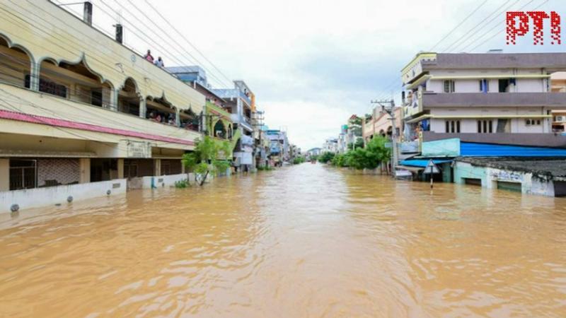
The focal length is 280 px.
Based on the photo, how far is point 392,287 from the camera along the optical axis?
4.58 metres

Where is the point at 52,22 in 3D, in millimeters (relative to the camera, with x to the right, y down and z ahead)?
(-10440, -6155, 12805)

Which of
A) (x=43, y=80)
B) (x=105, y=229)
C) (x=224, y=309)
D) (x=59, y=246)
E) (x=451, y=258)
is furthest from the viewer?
(x=43, y=80)

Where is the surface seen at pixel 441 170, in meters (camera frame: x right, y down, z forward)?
(13.89, 1.02, 24.78)

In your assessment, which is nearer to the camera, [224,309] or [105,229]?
[224,309]

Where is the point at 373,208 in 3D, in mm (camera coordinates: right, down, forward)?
(3883, 2117, 12195)

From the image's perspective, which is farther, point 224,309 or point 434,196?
point 434,196

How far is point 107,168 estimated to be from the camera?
20.4 metres

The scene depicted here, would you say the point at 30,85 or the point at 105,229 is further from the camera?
the point at 30,85

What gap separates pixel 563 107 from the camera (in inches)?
974

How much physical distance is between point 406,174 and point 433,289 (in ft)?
76.3

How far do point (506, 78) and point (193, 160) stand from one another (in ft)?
92.5

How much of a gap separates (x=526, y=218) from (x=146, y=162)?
24.8 m

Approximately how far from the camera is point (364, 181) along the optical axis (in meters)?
26.4

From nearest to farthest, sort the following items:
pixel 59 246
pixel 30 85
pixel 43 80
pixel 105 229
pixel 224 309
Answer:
pixel 224 309, pixel 59 246, pixel 105 229, pixel 30 85, pixel 43 80

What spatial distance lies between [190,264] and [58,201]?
10623mm

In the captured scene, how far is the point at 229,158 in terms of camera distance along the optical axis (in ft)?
120

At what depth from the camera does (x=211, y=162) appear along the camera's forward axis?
2525 centimetres

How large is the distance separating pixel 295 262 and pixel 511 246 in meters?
5.15

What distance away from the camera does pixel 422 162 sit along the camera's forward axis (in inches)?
950

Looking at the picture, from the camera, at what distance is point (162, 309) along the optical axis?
3973 millimetres

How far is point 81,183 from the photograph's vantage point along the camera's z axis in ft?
52.0

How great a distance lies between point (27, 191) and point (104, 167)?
9393mm
